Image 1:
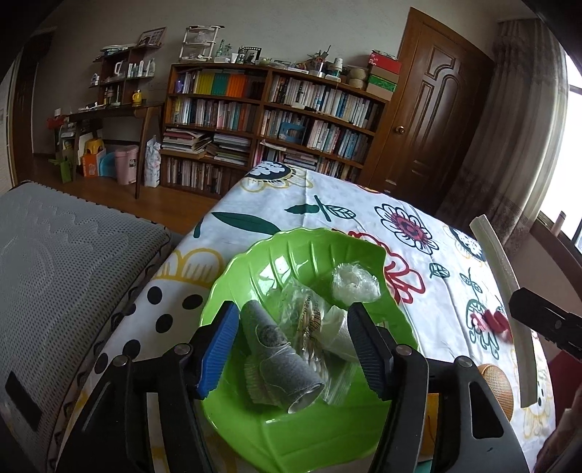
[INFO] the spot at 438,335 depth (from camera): 22.0 cm.
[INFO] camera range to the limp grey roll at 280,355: 13.9 cm.
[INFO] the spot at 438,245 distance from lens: 39.8 cm.
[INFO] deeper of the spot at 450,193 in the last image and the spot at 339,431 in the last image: The spot at 450,193 in the last image.
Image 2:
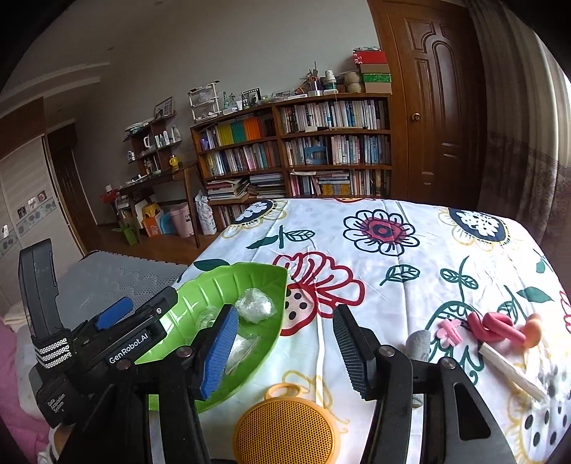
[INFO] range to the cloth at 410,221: 39.7 cm.
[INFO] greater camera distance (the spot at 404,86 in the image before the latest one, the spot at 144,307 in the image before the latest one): The spot at 404,86 in the image before the latest one.
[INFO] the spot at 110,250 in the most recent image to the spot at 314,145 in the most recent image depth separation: 82.7 cm.
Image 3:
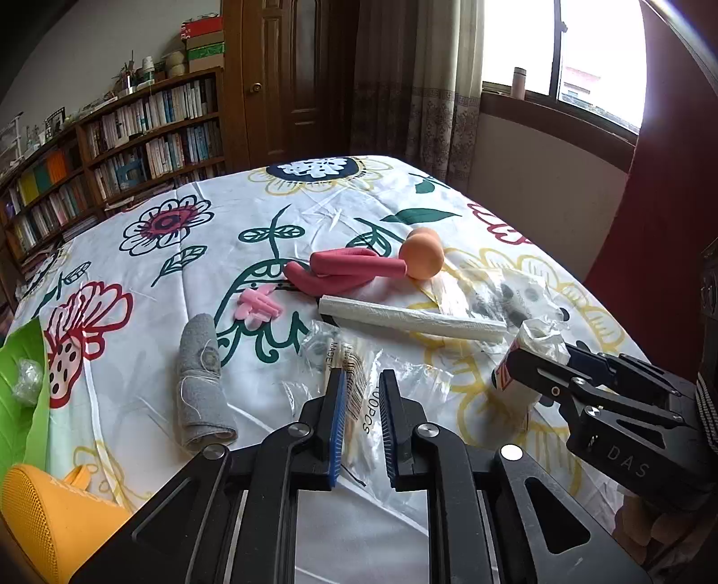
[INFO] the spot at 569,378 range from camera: 10.4 cm.
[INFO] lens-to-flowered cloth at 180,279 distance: 21.9 cm.
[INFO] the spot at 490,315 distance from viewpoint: 20.8 cm.
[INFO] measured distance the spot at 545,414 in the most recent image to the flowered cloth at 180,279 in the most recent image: 32.1 cm.
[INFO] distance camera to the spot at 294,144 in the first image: 144.2 cm.
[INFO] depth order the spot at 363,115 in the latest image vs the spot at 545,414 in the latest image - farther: The spot at 363,115 in the latest image.
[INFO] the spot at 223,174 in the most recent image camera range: 127.9 cm.
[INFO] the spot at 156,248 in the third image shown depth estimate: 25.5 cm.
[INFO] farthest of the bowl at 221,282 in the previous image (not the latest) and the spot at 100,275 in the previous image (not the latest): The spot at 100,275 in the previous image (not the latest).
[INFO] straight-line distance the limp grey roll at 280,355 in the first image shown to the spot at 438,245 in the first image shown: 41.5 cm.
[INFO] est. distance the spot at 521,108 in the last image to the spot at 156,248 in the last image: 129.1 cm.
